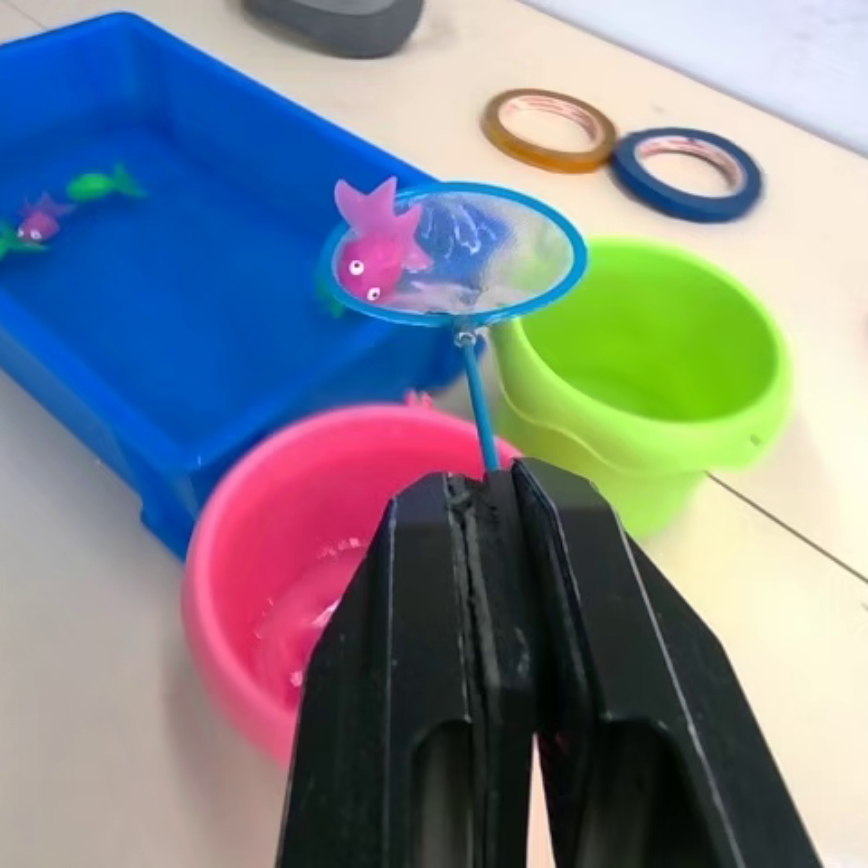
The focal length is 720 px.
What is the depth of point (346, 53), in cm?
58.7
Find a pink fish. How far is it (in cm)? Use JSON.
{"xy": [384, 248], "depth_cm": 23.2}
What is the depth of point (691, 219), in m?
0.496
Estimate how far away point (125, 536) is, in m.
0.295
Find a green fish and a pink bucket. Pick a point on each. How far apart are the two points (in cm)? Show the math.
Green fish: pixel (94, 185), depth ≈ 41.0 cm
Pink bucket: pixel (279, 595), depth ≈ 25.9 cm
Difference across the image ≈ 24.5 cm
Depth difference = 41.0 − 25.9 = 15.1 cm
Total distance = √(difference across the image² + depth difference²) = √(24.5² + 15.1²) = 28.8 cm
